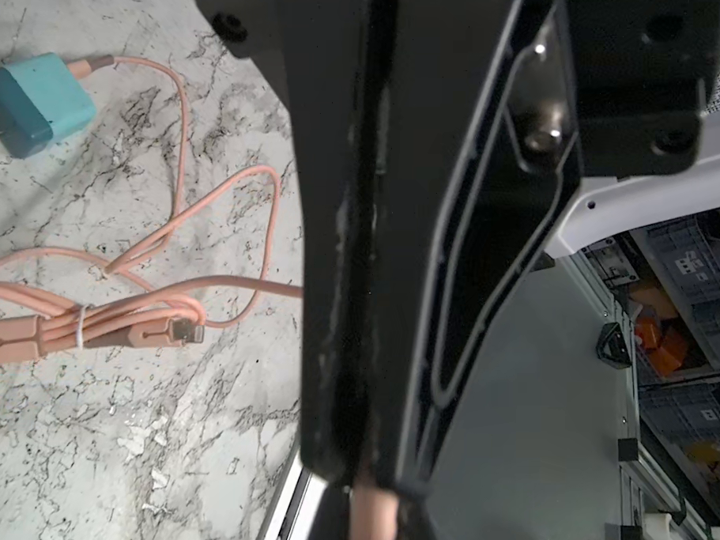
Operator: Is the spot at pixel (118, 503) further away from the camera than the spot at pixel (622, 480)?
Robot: No
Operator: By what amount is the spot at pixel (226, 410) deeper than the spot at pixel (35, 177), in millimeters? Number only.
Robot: 55
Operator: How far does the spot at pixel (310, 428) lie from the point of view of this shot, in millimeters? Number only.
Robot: 75
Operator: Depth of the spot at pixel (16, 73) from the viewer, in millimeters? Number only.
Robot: 265
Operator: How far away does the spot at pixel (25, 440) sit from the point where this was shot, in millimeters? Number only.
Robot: 262
